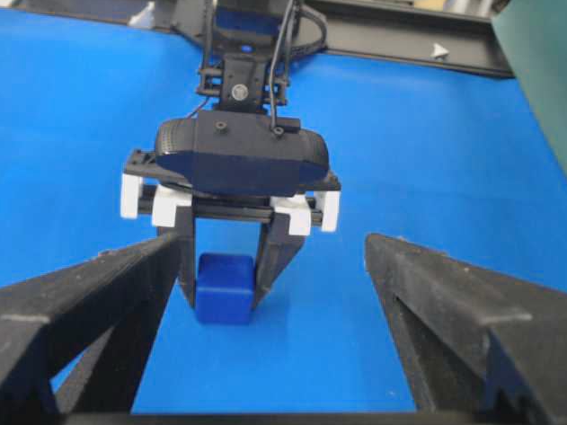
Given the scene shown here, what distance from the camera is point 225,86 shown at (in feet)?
1.195

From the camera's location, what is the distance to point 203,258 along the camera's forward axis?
0.420m

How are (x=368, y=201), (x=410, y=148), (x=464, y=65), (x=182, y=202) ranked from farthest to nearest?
1. (x=464, y=65)
2. (x=410, y=148)
3. (x=368, y=201)
4. (x=182, y=202)

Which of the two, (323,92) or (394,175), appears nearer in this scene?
(394,175)

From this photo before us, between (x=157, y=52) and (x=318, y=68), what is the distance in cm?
19.7

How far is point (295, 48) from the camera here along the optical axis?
0.709 meters

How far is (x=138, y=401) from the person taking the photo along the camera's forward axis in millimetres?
384

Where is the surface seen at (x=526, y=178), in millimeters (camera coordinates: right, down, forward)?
(263, -37, 636)

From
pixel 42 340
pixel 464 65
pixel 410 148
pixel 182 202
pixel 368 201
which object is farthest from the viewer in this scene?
pixel 464 65

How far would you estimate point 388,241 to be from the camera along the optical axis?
14.1 cm

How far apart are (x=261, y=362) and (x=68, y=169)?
10.08 inches

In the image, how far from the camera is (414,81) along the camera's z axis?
74.6cm

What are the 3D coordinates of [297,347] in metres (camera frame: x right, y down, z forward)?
(0.011, 0.101, 0.435)

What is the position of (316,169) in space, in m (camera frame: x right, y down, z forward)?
(0.017, -0.022, 0.304)

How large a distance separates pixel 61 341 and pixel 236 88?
290mm

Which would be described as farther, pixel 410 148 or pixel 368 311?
pixel 410 148

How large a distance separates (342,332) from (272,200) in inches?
5.61

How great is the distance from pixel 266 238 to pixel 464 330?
0.936ft

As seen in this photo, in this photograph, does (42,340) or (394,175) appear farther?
(394,175)

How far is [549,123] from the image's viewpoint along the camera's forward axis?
0.693 m

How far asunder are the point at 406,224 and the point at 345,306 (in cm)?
12.6

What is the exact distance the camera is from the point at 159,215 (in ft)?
1.128

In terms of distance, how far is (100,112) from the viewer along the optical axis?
59.8cm
